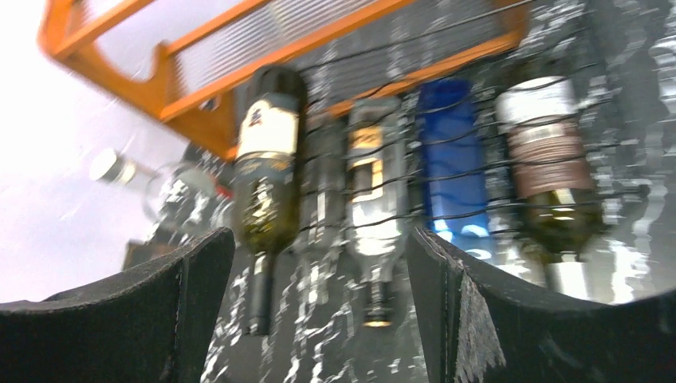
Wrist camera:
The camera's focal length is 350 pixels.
Which side of the wine bottle at pixel [269, 159], left or right in the image, would need padding to protect it from a sideways knock against the blue bottle at pixel [456, 195]?

right

From the camera's view, which side of the blue bottle at pixel [456, 195] faces away from the wine bottle at pixel [269, 159], right or left, so a sideways reach there won't hit the wine bottle at pixel [269, 159]?

right

